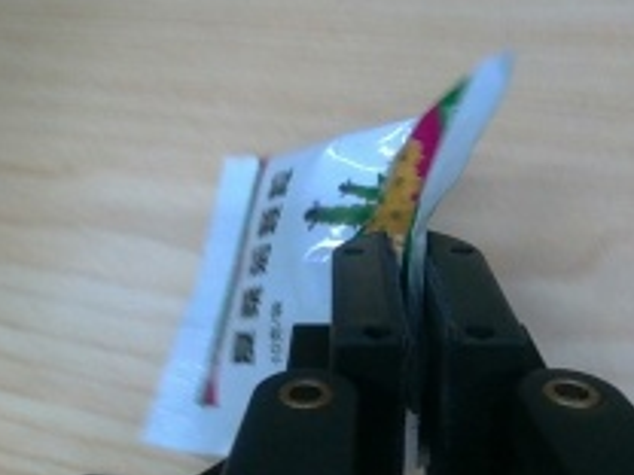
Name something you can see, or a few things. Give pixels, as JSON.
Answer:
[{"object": "small white sachet", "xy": [300, 269]}]

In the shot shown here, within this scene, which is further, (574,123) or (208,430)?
(574,123)

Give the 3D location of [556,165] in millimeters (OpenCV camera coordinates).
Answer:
(60, -18, 164)

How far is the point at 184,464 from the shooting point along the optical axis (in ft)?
0.437

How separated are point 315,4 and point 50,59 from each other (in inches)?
3.10

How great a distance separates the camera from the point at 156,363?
0.476ft

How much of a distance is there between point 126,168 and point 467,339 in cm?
12.0

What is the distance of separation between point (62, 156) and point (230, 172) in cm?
4.6

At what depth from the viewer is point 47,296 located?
15.5 centimetres

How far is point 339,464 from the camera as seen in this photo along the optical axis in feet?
0.199

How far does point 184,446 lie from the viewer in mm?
136

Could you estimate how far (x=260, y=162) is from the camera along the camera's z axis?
0.558 ft

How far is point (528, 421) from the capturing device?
2.66 inches

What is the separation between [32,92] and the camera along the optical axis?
18.8cm

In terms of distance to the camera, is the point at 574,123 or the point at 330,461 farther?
the point at 574,123

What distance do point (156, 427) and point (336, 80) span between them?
10.2cm

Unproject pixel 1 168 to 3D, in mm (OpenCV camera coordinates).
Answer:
(-82, -18, 175)

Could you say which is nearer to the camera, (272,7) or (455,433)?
(455,433)
